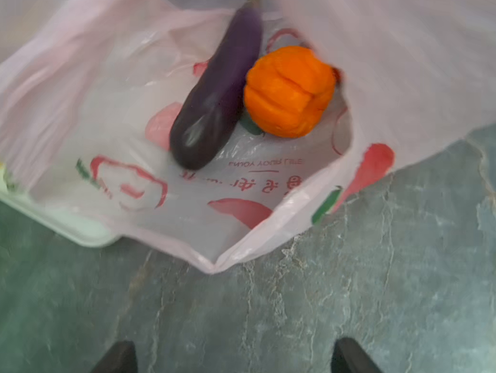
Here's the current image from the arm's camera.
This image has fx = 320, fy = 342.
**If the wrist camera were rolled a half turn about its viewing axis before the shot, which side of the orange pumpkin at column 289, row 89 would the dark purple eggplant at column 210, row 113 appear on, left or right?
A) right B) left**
A)

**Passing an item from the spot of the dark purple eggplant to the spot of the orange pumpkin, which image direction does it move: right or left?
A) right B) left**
A)

